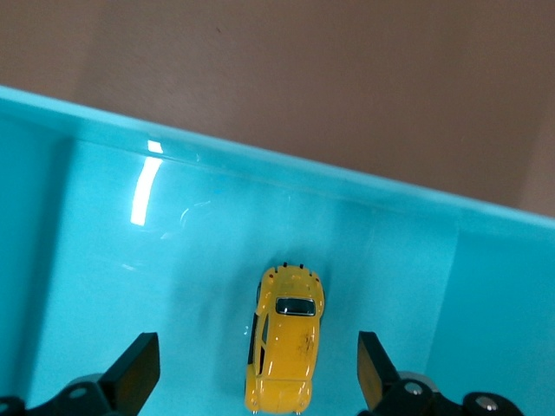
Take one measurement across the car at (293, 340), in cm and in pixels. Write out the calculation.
True size ≈ 4.2 cm
Endpoints: (253, 335), (318, 344)
Size in the image = sqrt((318 - 253)^2 + (344 - 335)^2) = 66 px
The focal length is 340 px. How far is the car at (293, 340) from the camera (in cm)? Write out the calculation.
Distance from the camera = focal length * true size / size in the image = 340 * 4.2 / 66 = 21.6 cm
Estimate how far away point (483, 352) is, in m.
0.225
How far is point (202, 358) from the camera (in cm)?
24.5
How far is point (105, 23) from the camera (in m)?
0.214
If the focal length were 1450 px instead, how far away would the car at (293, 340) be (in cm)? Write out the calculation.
Distance from the camera = focal length * true size / size in the image = 1450 * 4.2 / 66 = 92.3 cm
